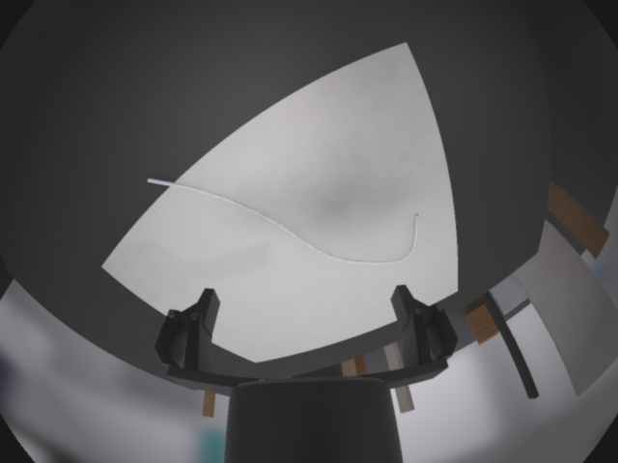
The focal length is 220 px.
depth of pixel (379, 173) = 19 centimeters
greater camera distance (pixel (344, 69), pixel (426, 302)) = pixel (426, 302)
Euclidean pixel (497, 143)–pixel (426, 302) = 28 centimeters
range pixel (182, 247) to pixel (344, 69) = 24 centimeters
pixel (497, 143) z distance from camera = 17 centimeters
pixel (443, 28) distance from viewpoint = 10 centimeters
